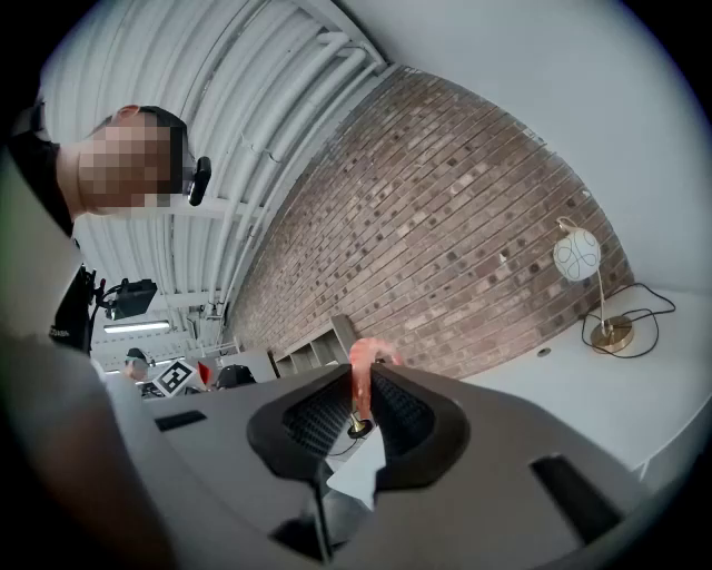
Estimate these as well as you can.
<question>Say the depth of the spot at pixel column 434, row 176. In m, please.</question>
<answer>That's 0.693m.</answer>
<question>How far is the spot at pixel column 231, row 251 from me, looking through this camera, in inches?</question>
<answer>Maybe 66.0in.</answer>
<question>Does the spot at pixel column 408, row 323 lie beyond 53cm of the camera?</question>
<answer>Yes</answer>
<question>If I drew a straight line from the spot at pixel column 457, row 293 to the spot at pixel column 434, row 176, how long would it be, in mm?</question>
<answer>Close to 566mm.</answer>
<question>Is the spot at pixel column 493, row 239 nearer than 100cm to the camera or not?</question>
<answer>Yes</answer>
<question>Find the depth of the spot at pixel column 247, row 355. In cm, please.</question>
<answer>It's 153.4cm away.</answer>
